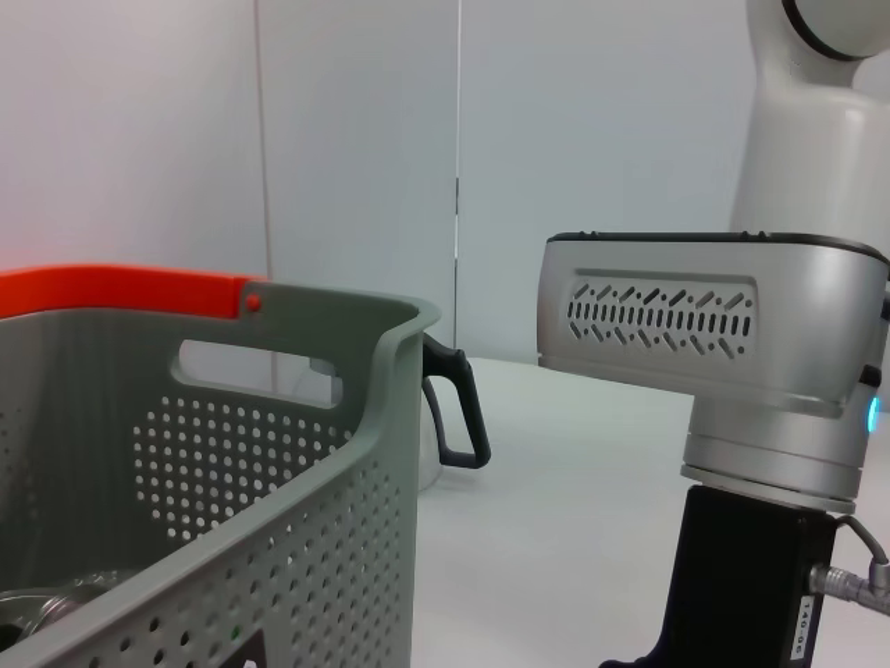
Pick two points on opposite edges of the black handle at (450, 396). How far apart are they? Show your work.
True span ≈ 10.2 cm
Edges: (438, 342), (468, 468)
Apparent span = √((468 − 438)² + (468 − 342)²) = 130 px
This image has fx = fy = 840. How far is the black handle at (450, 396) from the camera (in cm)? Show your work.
Distance from the camera = focal length × true span ÷ apparent span = 840 × 10.2 ÷ 130 = 65.9 cm
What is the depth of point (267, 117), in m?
0.63
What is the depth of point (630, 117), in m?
0.88
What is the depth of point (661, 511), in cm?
60.6
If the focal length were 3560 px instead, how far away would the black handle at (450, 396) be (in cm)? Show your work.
Distance from the camera = focal length × true span ÷ apparent span = 3560 × 10.2 ÷ 130 = 279.3 cm
